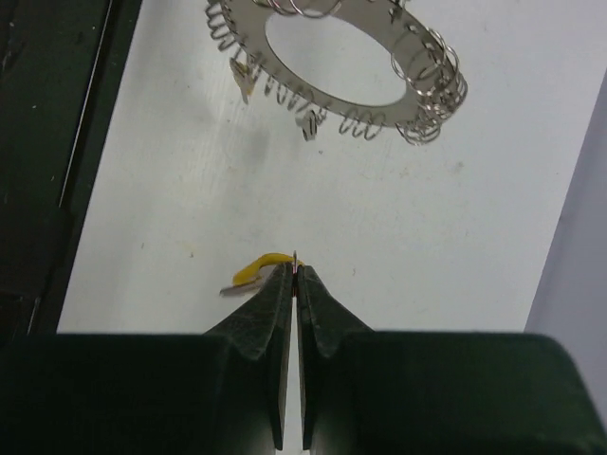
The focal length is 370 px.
From the camera's viewpoint, is the point at (464, 60) closer in than the point at (515, 227)?
[a] No
[b] Yes
[b] Yes
how far away is the point at (149, 320) from the camera in this shot
[a] 16 cm
[b] 25 cm
[c] 40 cm
[c] 40 cm
Which is farther out, the point at (127, 148) or the point at (583, 215)?
[a] the point at (583, 215)
[b] the point at (127, 148)
[a] the point at (583, 215)
i need the depth for the point at (262, 81)
[a] 64 cm
[b] 41 cm
[b] 41 cm
Estimate depth: the point at (454, 17).
[a] 49 cm
[b] 106 cm
[a] 49 cm
How far is the point at (149, 320) from the point at (127, 148)?
[a] 29 cm
[b] 18 cm
[c] 45 cm
[b] 18 cm
